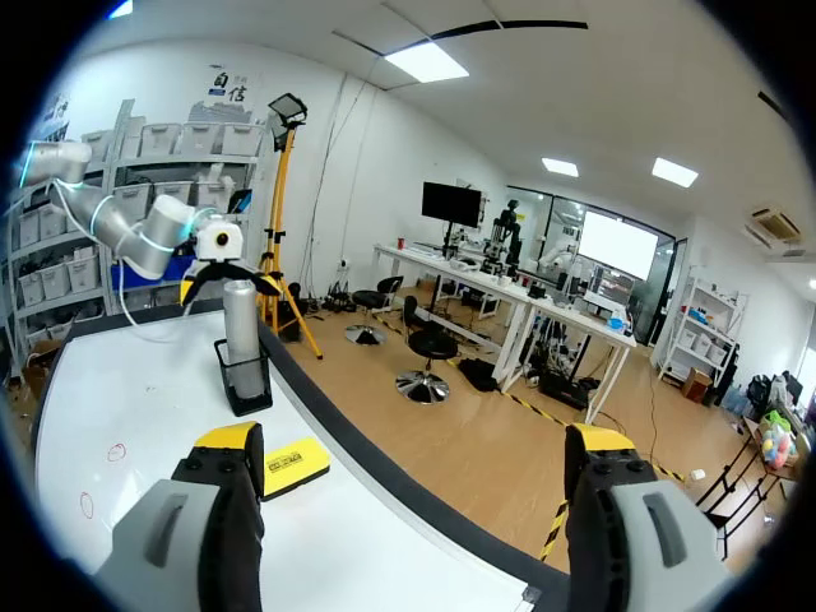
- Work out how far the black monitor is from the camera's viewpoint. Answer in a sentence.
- The black monitor has a depth from the camera of 2.352 m.
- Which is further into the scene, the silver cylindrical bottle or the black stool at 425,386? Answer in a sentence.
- Of the silver cylindrical bottle and the black stool at 425,386, the one farther from the camera is the black stool.
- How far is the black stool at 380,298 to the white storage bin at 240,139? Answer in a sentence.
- The white storage bin at 240,139 lies at a distance from the black stool at 380,298 of about 1.661 m.
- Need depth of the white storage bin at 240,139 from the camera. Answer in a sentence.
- The distance between the camera and the white storage bin at 240,139 comes out to 1.261 m.
